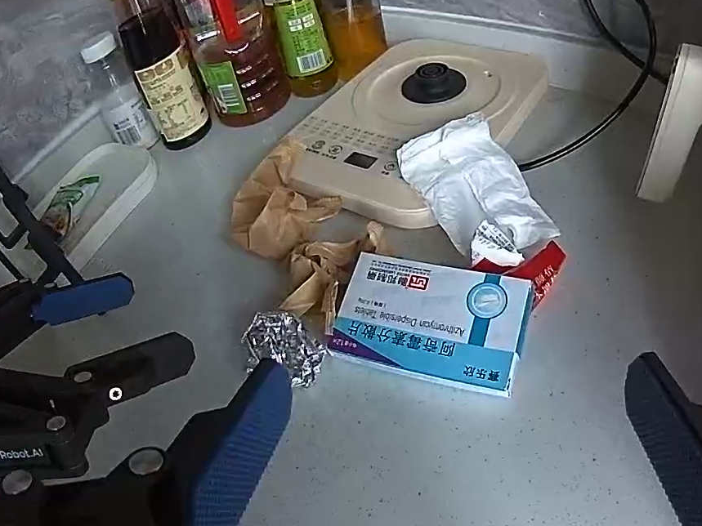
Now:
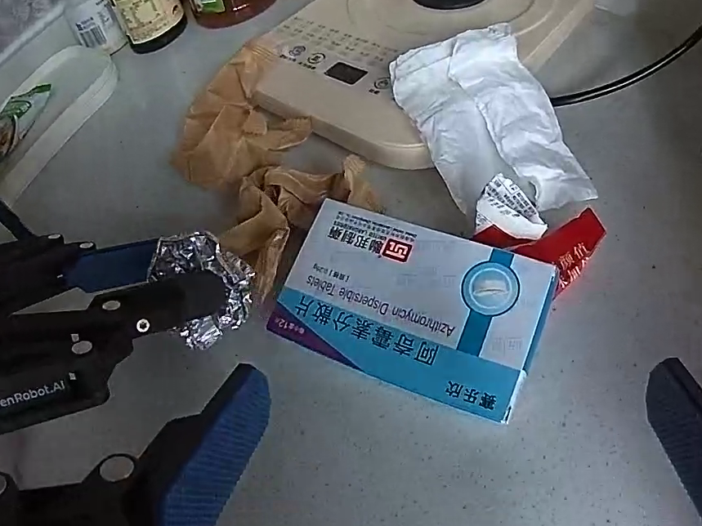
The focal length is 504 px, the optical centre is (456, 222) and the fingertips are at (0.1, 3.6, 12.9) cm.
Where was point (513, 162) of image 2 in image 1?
[494, 214]
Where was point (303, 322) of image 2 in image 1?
[355, 339]
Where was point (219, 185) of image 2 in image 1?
[272, 252]
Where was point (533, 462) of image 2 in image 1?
[532, 422]
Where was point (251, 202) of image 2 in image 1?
[304, 268]
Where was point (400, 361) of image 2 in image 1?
[428, 356]
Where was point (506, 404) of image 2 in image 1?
[507, 377]
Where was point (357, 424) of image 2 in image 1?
[400, 409]
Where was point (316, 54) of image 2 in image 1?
[334, 146]
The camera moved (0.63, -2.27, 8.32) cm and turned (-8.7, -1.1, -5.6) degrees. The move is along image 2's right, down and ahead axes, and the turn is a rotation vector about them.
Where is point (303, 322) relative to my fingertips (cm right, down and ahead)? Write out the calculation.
Match in image 1: (355, 339)
Lens distortion: small
Corrected for the turn = (355, 339) rotated by (8.7, 1.1, 5.6) degrees = (360, 251)
Parallax in y = 251 − 322 = -71 px
Pixels from centre = 251 − 222 = 29 px
Depth = (focal length × move down − pixels from centre × move ahead) / parallax = (504 × (-2.27) − 29 × 8.32) / (-71) = (-1144.08 − 241.28) / (-71) = -1385.36 / (-71) = 19.5 cm
Right of the camera ≈ -6.2 cm
Down from the camera ≈ 4.0 cm
Offset = (right, down, depth) − fingertips = (-6.2, 4.0, 19.5) − (0.1, 3.6, 12.9) = (-6.3, 0.4, 6.6) cm
Would closing now pinch that exact spot? no
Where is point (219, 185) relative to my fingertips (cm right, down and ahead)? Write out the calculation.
Match in image 1: (272, 252)
Lens distortion: too large to triangulate
Depth ≈ 24.3 cm
Right of the camera ≈ -12.4 cm
Down from the camera ≈ -1.9 cm
Offset = (right, down, depth) − fingertips = (-12.4, -1.9, 24.3) − (0.1, 3.6, 12.9) = (-12.5, -5.5, 11.4) cm
Would closing now pinch that exact spot? no
